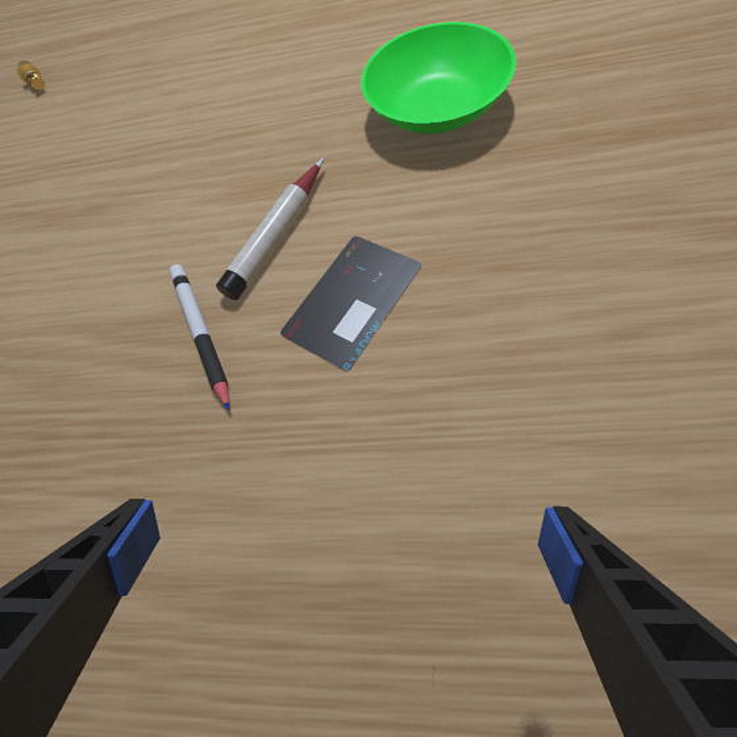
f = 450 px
**Question:** how far away is the bolt at <30, 74> from the camera in this shot
I need it in centimeters.
**Answer:** The bolt at <30, 74> sits 44.1 centimetres from the camera.

**Question:** how far away is the bowl at <438, 75> from the camera in this shot
I need it in centimeters.
**Answer:** The bowl at <438, 75> sits 34.9 centimetres from the camera.

**Question:** how far away is the marker at <267, 236> from the camera in this shot
I need it in centimeters.
**Answer:** The marker at <267, 236> sits 29.8 centimetres from the camera.

**Question:** how far away is the card at <350, 302> from the camera in this shot
I need it in centimeters.
**Answer:** The card at <350, 302> sits 28.1 centimetres from the camera.

